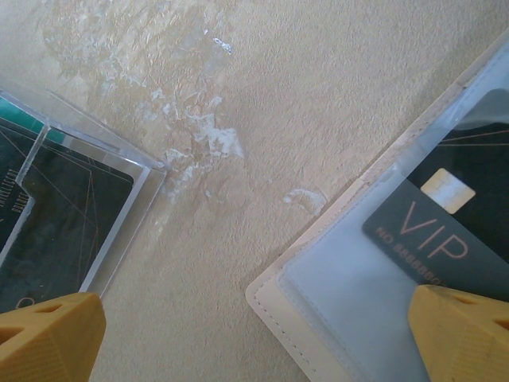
Which direction, left or right, would the dark credit card at column 445, row 231 travel in this view if relocated to the gripper's other side?
left
If the dark credit card at column 445, row 231 is the target, which direction of camera turn would correct the aim, right or left?
right
